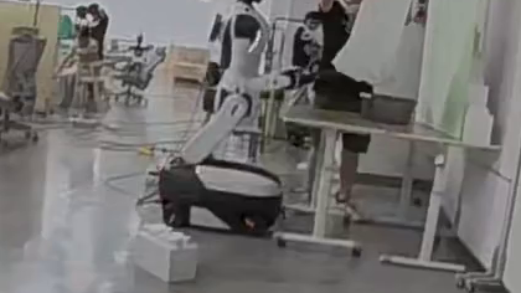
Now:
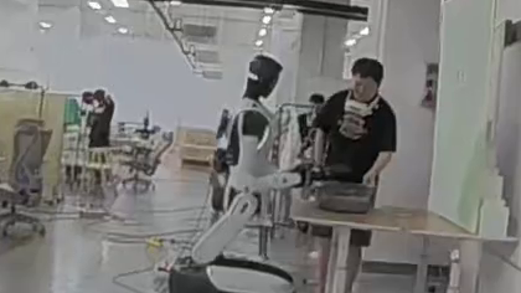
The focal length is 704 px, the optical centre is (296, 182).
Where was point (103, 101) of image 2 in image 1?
[97, 15]
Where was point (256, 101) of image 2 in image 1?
[249, 5]
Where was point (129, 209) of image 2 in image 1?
[122, 120]
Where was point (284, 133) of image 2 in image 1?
[277, 40]
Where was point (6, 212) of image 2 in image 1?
[0, 120]
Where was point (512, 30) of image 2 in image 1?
out of view
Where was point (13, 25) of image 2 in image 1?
out of view
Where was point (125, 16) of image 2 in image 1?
out of view
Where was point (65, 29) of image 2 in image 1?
out of view
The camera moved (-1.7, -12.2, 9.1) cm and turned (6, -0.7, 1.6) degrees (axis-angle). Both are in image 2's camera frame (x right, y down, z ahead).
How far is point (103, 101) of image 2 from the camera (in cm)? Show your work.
Same point in image 1: (97, 15)
Lens distortion: too large to triangulate
Depth ≈ 632.8 cm
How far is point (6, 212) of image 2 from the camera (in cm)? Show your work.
Same point in image 1: (0, 120)
Lens distortion: too large to triangulate
Depth ≈ 581.4 cm
